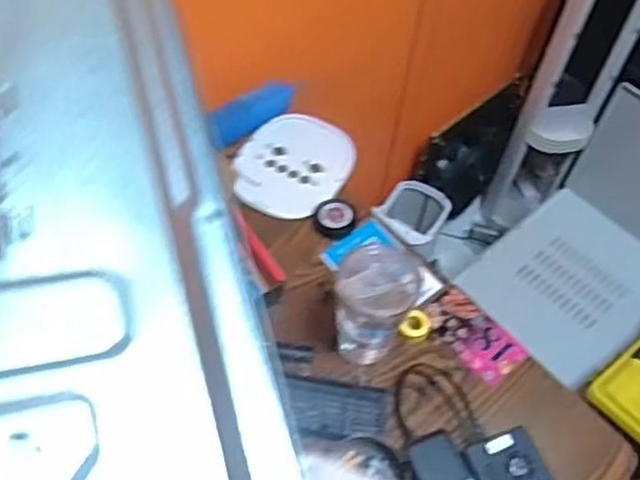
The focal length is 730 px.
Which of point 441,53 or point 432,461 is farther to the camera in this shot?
point 441,53

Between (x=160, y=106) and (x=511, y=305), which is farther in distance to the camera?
(x=511, y=305)

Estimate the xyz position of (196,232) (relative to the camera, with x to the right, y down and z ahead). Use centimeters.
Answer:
(-6.0, -0.4, 35.3)

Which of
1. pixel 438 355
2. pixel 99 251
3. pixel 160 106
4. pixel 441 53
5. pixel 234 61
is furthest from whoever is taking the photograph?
pixel 441 53

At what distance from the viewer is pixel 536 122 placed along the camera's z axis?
1618 mm

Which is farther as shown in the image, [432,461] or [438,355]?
[438,355]

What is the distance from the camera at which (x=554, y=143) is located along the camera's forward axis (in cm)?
166.1

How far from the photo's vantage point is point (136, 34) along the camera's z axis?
1.305ft

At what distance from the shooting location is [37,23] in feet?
1.266

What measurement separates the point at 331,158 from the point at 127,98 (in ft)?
2.073

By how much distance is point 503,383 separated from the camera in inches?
32.87

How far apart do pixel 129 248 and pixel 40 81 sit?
103 millimetres

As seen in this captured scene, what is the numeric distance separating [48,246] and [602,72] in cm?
145.0

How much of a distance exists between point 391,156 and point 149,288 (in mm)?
1258

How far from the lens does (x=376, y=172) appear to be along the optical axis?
5.091ft

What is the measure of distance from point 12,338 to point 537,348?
1.002 meters

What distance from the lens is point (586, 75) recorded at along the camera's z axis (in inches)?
61.01

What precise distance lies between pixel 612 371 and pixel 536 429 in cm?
29.9

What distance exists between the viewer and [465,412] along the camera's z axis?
0.803 metres

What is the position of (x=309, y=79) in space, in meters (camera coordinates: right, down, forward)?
(-0.018, -0.287, 1.296)

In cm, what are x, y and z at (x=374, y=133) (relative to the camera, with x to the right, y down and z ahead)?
(10.8, -21.3, 145.6)

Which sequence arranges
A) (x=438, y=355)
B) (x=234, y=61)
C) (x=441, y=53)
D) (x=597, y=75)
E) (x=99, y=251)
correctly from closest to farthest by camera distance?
(x=99, y=251)
(x=438, y=355)
(x=234, y=61)
(x=441, y=53)
(x=597, y=75)

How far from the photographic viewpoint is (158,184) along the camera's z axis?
1.189 feet
